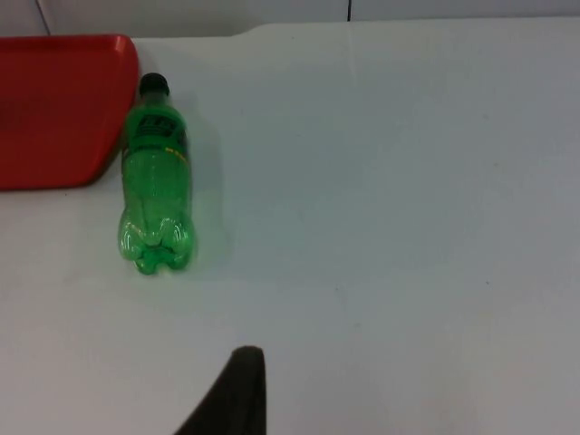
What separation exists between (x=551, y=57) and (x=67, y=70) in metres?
0.578

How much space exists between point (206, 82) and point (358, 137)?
198 millimetres

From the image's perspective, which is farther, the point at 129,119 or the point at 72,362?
the point at 129,119

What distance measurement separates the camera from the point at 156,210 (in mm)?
456

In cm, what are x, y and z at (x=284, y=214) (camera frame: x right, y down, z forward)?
(-0.5, -1.8, 51.6)

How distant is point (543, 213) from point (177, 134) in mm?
346

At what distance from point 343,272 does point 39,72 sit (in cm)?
44.6

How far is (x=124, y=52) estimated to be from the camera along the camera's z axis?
2.182ft

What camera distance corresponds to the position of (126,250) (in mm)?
448

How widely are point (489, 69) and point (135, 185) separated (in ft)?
1.440

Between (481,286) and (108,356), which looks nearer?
(108,356)

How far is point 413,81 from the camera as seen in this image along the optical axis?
0.646 meters

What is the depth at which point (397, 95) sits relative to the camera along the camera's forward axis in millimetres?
628

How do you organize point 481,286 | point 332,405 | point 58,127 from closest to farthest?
point 332,405
point 481,286
point 58,127

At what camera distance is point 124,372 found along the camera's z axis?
41.7 cm

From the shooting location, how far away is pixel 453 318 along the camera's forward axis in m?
0.443

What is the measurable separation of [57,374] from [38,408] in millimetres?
27

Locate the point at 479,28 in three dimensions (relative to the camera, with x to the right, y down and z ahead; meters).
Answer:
(0.244, -0.263, 0.715)

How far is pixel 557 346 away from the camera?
42.6cm

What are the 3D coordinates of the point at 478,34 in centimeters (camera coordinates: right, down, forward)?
(23.9, -25.2, 70.6)

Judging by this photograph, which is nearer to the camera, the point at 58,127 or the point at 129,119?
the point at 129,119

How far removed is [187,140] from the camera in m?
0.538

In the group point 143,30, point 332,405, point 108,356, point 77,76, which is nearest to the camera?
point 332,405
